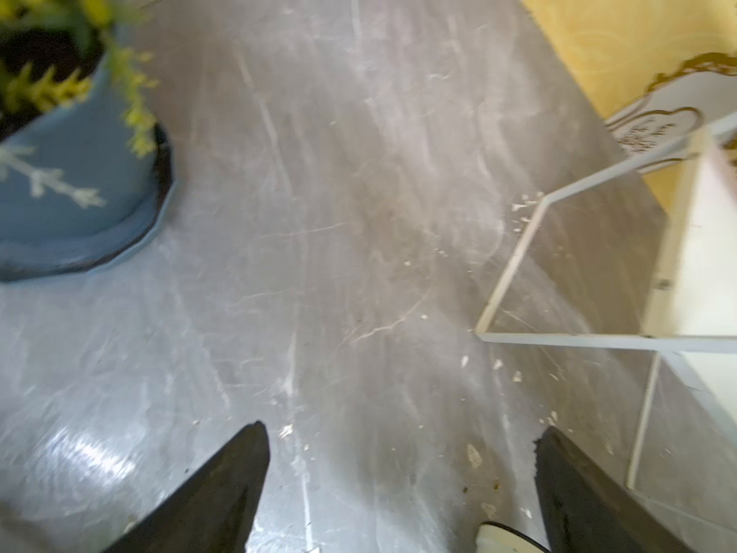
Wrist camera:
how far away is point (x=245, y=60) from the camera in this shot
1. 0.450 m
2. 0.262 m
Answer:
2
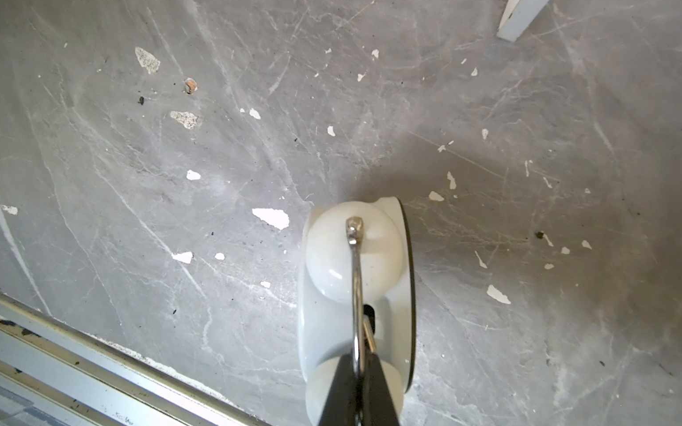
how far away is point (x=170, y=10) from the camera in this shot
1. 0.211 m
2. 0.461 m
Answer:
1
